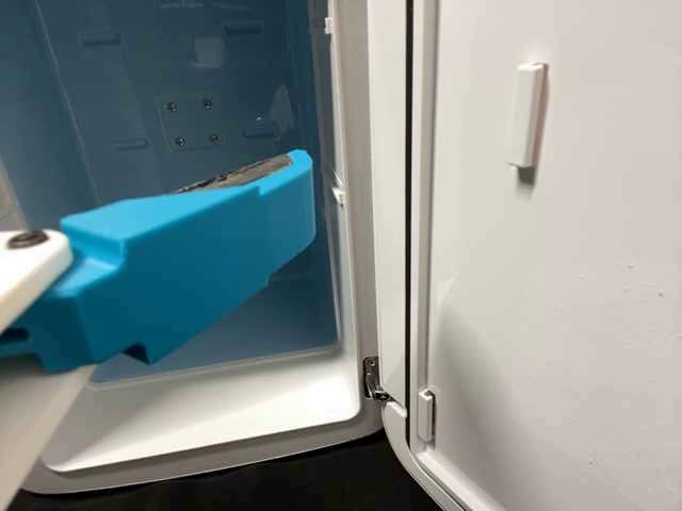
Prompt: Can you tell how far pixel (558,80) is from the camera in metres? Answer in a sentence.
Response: It's roughly 0.155 m from the lens.

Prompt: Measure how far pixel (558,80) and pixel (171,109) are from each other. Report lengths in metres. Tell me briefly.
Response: Estimated: 0.348 m.

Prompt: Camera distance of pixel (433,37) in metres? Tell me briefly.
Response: Roughly 0.190 m from the viewpoint.

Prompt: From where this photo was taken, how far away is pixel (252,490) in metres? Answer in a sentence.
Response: I'd say 0.319 m.

